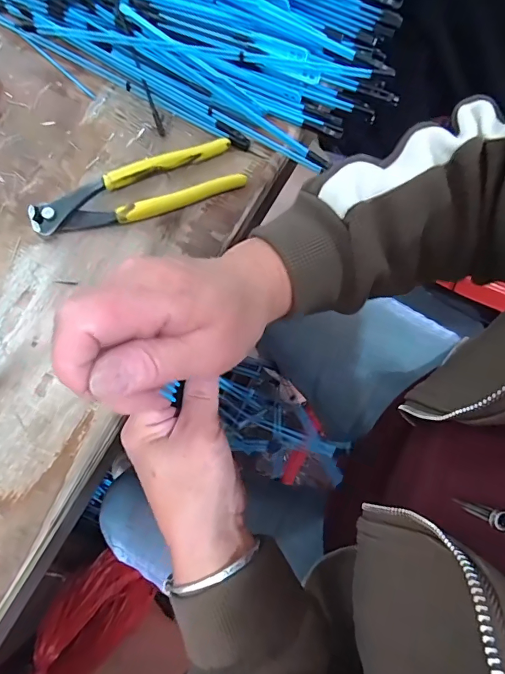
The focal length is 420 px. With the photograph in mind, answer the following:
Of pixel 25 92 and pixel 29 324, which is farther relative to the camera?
pixel 25 92

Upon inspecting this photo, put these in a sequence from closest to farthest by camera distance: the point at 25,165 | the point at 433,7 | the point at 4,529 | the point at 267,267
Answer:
1. the point at 267,267
2. the point at 4,529
3. the point at 25,165
4. the point at 433,7

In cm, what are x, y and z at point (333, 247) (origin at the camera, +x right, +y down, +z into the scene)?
(4.4, -4.9, 22.8)

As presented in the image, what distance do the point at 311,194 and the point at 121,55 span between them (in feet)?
0.817

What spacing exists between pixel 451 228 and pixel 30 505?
31.4cm

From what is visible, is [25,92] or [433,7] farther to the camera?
[433,7]

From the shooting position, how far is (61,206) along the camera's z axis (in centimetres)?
32.0

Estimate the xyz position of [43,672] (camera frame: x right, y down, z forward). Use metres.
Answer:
(-0.219, 0.351, 0.436)

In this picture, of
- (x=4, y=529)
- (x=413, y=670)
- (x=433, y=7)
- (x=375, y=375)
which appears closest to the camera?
(x=413, y=670)

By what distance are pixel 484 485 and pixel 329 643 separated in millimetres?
140

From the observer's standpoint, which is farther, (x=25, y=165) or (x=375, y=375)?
(x=375, y=375)

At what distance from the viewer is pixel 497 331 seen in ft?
0.714

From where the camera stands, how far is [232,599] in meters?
0.227

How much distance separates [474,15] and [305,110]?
0.453 metres

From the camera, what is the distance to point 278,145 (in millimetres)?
336

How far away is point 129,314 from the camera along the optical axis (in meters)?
0.156

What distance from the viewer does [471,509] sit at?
0.185 meters

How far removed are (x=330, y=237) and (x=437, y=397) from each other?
10.1 cm

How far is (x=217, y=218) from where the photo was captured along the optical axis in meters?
0.331

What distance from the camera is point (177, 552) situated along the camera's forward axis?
0.230 meters

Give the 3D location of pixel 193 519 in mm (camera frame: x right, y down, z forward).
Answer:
(-32, 99, 227)

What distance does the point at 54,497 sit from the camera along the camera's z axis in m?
0.275

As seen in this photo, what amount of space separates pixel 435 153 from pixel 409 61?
0.543 meters
